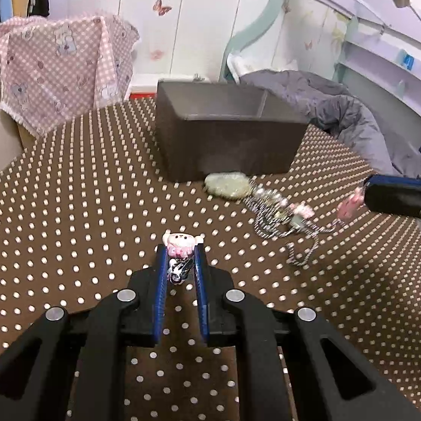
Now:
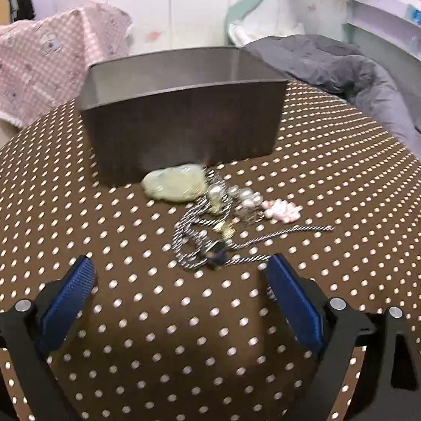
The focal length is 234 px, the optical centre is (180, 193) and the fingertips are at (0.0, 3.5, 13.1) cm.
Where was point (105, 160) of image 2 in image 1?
[175, 161]
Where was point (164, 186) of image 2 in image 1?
[222, 186]
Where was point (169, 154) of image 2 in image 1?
[219, 163]
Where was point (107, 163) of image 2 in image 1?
[175, 164]
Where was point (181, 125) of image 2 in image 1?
[232, 144]
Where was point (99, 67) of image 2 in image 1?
[164, 87]
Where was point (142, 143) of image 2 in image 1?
[203, 152]
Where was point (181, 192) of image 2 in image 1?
[233, 191]
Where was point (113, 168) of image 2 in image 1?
[178, 168]
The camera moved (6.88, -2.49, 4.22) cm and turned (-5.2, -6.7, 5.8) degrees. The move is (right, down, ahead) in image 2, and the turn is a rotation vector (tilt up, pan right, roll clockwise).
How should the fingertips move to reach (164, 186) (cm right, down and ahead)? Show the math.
Match in image 1: (222, 186)
Lens distortion: small
With the camera's turn undone = (222, 186) rotated by (5.2, 6.7, -5.8) degrees = (249, 158)
Parallax in x = 249 − 164 = 85 px
Pixels from centre = 249 − 180 = 69 px
Depth = (focal length × move right − pixels from centre × move ahead) / parallax = (234 × 6.88 − 69 × 4.22) / 85 = (1609.92 − 291.18) / 85 = 1318.74 / 85 = 15.5 cm
Right of the camera = (x − centre x) × depth / focal length = (164 − 180) × 15.5 / 234 = -1.1 cm
Down from the camera = (y − centre y) × depth / focal length = (186 − 193) × 15.5 / 234 = -0.5 cm
Offset = (right, down, depth) − fingertips = (-1.1, -0.5, 15.5) − (0.0, 3.5, 13.1) = (-1.1, -4.0, 2.4) cm
Between the fingers? no
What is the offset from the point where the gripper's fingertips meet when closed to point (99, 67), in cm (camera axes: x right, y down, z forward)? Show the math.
Match in image 1: (164, 87)
Lens distortion: too large to triangulate
Depth by eye ≈ 17.4 cm
Right of the camera ≈ -7.1 cm
Down from the camera ≈ -10.9 cm
Offset = (right, down, depth) − fingertips = (-7.1, -10.9, 17.4) − (0.0, 3.5, 13.1) = (-7.1, -14.4, 4.3) cm
Between the fingers? no
